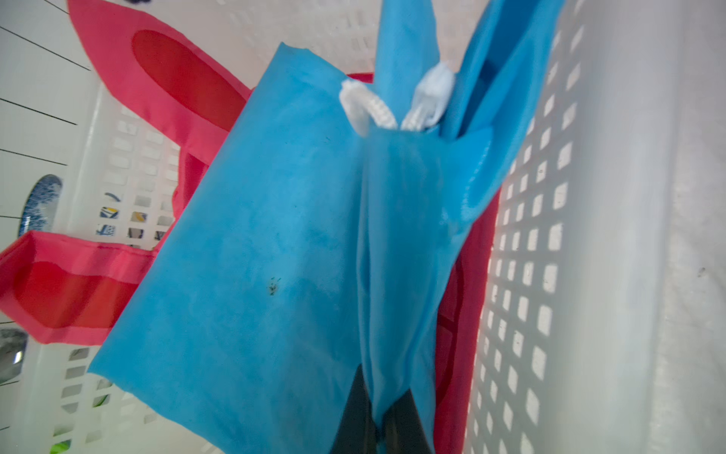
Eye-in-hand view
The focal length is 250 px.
Q1. Which way should the end effector shift to line up with the blue raincoat at (274, 236), left or right? Return JSON.
A1. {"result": "left"}

Q2. fingertips to the blue raincoat at (274, 236), forward component along the gripper's axis only? Answer in centimeters. Return JSON.
A2. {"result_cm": 4.8}

Q3. camera image wise should i go up or down to be aiming at the blue raincoat at (274, 236)
Return JSON.
A3. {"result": "up"}

